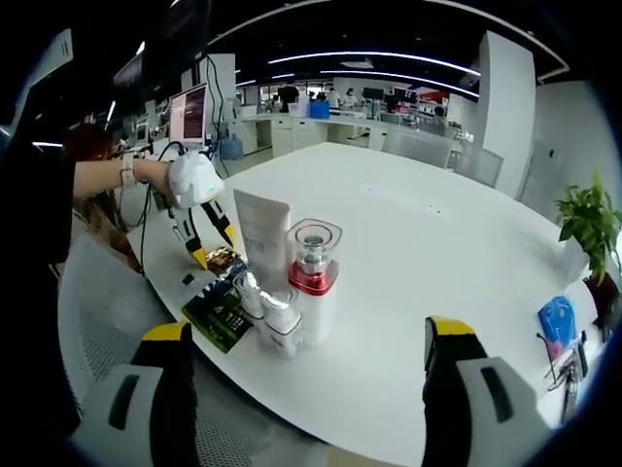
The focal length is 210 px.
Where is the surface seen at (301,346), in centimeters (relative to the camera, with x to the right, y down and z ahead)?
(-1.0, 14.3, 23.0)

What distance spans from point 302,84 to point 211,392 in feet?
20.796

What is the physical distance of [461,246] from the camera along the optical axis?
38.5 cm

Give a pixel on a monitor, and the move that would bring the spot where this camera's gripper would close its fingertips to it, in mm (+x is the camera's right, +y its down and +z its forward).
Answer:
[190,112], offset (-453, -501, 439)

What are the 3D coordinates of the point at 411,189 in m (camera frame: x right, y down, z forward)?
(0.349, -0.149, 0.628)

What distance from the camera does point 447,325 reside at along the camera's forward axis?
78 mm

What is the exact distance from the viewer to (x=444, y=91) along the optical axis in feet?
11.275

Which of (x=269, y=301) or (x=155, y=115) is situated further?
(x=155, y=115)

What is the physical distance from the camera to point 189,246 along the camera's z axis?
29.5cm

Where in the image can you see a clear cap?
(313, 261)

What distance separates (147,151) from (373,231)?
170.5cm

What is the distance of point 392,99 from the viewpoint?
3.463 m

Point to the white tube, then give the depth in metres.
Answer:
(262, 229), 0.165 metres

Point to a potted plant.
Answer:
(591,224)

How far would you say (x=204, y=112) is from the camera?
526mm

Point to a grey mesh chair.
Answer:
[92,321]

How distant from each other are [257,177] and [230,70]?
432.8 centimetres

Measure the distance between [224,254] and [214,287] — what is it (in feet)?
0.276

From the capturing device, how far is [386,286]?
309 millimetres

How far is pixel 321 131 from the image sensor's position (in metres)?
2.644

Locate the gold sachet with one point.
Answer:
[222, 261]

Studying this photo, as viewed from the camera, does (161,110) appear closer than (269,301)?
No

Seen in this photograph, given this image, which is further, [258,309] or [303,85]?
[303,85]
